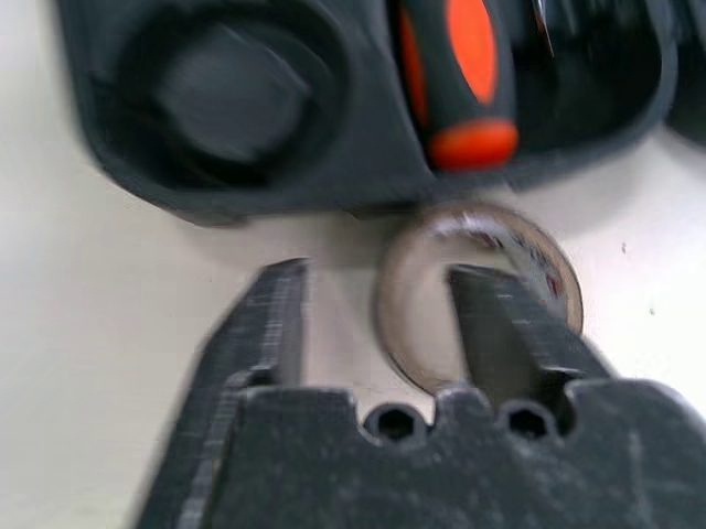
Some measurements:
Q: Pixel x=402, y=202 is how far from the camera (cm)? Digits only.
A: 10.4
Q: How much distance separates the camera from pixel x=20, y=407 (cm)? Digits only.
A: 11.0
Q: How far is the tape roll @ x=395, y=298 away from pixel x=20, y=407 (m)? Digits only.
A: 0.099
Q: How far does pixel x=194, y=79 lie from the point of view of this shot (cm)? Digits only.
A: 11.1
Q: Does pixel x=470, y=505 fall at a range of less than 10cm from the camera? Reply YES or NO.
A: YES
